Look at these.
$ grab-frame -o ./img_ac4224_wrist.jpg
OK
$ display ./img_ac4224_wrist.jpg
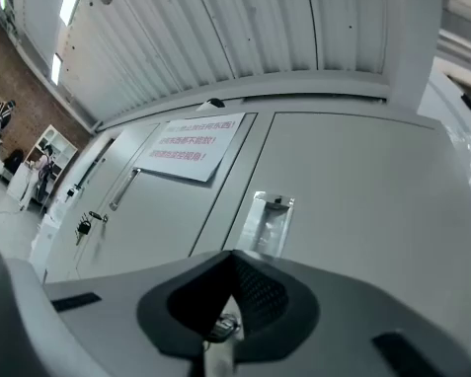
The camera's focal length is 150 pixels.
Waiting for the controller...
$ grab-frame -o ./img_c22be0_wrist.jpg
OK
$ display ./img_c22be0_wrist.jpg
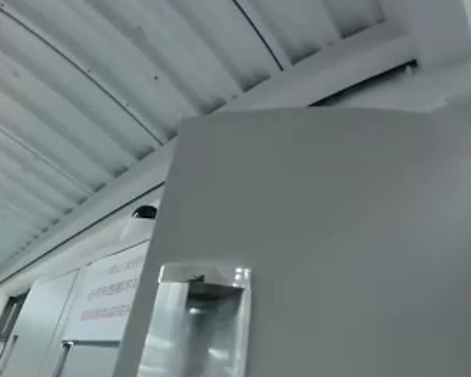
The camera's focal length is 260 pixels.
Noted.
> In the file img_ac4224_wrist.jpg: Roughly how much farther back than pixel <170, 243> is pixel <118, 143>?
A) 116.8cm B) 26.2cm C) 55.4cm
B) 26.2cm
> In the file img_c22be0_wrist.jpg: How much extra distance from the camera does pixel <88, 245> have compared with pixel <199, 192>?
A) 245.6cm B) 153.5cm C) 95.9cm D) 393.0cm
B) 153.5cm
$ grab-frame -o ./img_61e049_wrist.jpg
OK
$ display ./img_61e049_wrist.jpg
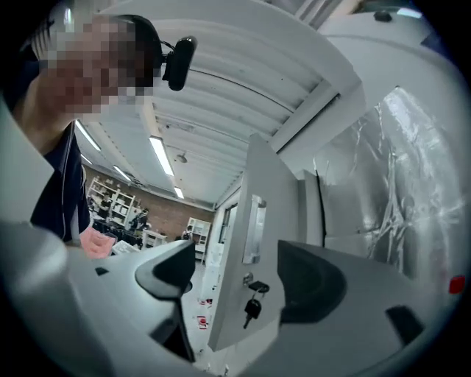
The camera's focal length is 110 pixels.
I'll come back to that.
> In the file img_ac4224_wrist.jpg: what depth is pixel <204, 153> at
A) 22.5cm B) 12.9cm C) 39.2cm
A) 22.5cm
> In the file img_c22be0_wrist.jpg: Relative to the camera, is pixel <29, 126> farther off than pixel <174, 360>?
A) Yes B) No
A) Yes
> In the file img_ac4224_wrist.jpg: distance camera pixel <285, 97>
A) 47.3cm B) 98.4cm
B) 98.4cm
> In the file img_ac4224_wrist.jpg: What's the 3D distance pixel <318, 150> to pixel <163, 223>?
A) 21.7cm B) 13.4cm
A) 21.7cm
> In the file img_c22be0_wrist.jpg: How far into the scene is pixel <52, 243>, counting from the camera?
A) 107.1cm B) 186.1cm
B) 186.1cm
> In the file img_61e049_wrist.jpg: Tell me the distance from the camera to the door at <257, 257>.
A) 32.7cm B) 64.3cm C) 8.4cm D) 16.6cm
D) 16.6cm
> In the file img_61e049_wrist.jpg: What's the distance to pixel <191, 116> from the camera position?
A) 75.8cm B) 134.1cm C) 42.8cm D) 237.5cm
B) 134.1cm
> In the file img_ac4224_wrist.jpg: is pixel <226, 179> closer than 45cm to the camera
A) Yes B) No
A) Yes
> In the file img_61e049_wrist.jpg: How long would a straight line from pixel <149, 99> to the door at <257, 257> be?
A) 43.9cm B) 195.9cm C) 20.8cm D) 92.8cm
B) 195.9cm
